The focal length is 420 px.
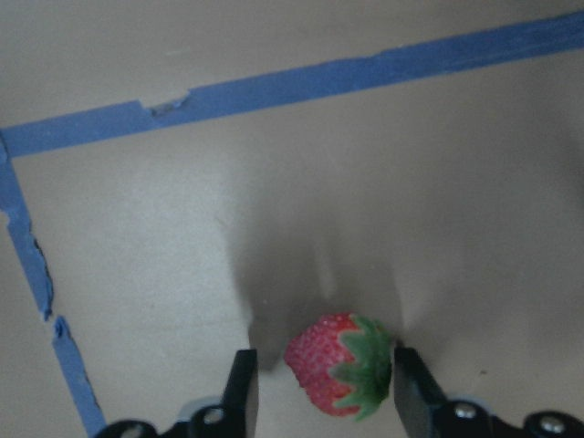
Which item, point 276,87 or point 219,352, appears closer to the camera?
point 276,87

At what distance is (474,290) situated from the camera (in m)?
0.145

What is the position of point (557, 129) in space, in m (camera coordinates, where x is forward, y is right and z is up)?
(0.128, 0.080, 0.028)

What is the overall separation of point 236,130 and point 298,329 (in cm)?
7.4

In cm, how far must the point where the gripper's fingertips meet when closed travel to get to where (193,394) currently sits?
5.2

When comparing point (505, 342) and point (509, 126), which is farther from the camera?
point (505, 342)

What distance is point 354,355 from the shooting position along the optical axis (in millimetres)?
126

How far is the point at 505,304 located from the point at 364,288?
0.160 ft

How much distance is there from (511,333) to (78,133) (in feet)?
0.534

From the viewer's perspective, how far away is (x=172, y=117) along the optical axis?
13.5 centimetres

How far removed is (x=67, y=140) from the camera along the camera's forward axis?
13.9cm

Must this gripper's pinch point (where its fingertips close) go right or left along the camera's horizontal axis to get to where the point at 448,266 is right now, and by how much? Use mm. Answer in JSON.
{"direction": "right", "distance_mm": 40}

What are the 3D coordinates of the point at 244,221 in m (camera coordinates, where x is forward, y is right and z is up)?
(0.143, -0.017, 0.000)

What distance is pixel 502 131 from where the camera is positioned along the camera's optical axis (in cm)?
13.0

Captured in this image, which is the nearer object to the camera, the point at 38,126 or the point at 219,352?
the point at 38,126

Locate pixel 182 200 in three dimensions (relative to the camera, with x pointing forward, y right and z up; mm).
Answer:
(143, -37, 7)

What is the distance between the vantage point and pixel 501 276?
0.143m

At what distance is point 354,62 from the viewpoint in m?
0.127

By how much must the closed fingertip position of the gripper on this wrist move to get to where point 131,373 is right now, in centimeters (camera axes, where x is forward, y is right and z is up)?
(0.4, -7.5, -0.2)

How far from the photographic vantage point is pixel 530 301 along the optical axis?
145mm

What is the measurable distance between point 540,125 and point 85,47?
14.1cm

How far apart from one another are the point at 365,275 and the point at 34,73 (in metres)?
0.126

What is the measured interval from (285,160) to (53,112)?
7.7 cm

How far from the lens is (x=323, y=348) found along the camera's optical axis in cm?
12.9

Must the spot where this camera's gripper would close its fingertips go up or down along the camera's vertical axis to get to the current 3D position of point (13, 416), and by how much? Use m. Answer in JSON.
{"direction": "down", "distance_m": 0.024}
